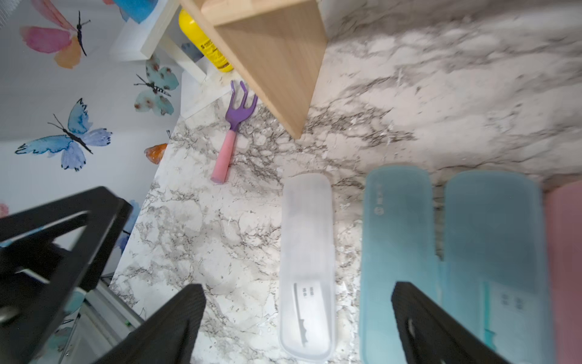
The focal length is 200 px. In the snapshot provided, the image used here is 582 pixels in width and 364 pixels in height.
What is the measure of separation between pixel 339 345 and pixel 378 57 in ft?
1.295

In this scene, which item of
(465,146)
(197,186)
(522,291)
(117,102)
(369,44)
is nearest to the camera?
(522,291)

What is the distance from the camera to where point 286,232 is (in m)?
0.313

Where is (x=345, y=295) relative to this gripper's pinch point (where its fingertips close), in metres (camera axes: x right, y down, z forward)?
(0.066, 0.084, 0.160)

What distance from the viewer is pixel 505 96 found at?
0.804ft

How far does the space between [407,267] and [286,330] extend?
0.173 meters

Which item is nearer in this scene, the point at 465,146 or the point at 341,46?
the point at 465,146

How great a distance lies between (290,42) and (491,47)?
26.7 centimetres

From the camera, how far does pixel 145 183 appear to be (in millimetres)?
552

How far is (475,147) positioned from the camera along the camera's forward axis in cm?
24.3

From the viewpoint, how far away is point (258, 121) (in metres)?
0.411

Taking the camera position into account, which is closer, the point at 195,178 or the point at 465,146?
the point at 465,146

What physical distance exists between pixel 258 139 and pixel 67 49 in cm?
42.3

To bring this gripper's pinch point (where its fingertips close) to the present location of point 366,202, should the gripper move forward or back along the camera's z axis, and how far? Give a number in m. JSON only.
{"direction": "forward", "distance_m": 0.169}

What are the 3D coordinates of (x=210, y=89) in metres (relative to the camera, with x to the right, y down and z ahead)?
(-0.195, -0.203, 0.483)

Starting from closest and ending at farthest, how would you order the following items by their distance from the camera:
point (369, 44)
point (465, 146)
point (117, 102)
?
point (465, 146) → point (369, 44) → point (117, 102)

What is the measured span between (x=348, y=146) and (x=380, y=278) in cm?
17.5

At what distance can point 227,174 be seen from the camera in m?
0.404

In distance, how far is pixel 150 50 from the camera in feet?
1.172

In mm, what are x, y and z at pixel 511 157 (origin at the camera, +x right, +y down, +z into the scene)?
(245, -24, 227)

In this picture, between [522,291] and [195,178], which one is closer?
[522,291]

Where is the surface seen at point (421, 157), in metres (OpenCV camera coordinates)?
(0.168, -0.028, 0.265)

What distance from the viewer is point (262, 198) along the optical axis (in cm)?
35.0

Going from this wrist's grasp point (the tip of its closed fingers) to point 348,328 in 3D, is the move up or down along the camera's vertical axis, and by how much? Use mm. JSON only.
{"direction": "down", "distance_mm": 115}

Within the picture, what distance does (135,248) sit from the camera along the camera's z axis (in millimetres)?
455

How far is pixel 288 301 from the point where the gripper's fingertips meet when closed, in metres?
0.214

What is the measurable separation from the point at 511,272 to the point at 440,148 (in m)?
0.138
